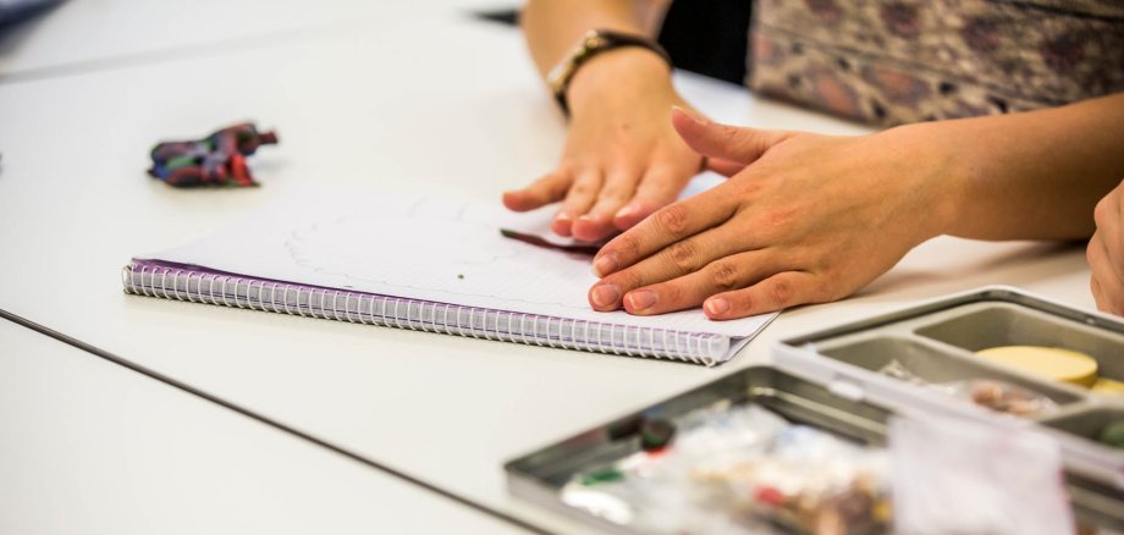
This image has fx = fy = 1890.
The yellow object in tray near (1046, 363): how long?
4.6 cm

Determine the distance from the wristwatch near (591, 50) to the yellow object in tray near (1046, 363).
41.8 cm

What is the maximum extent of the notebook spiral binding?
25.7 cm

